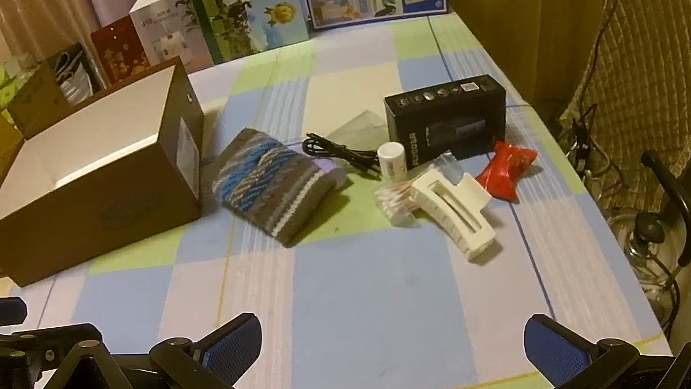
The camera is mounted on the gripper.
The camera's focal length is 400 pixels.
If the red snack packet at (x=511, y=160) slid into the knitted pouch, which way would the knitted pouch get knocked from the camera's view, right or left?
left
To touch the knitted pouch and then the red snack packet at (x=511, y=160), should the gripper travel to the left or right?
right
